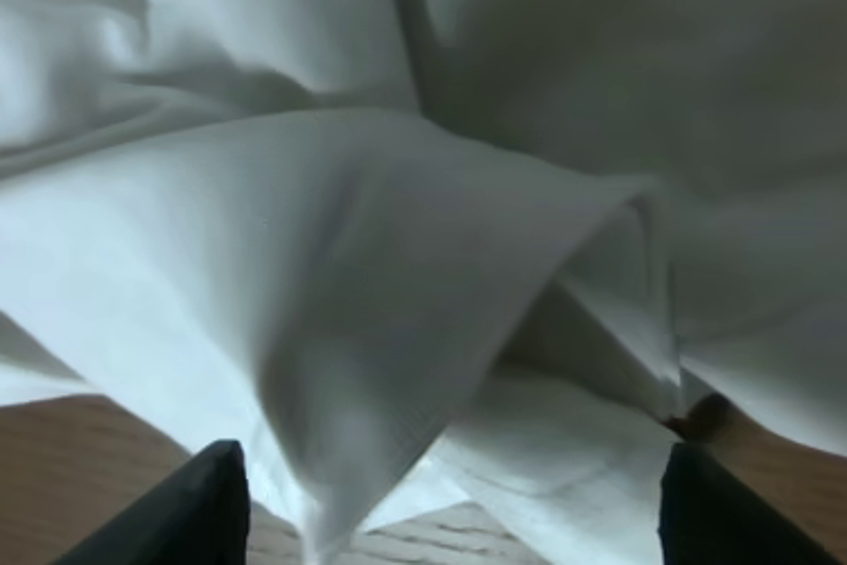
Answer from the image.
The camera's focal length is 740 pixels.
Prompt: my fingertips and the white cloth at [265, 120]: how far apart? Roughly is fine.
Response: about 6 centimetres

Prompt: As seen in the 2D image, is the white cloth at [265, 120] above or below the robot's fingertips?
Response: above

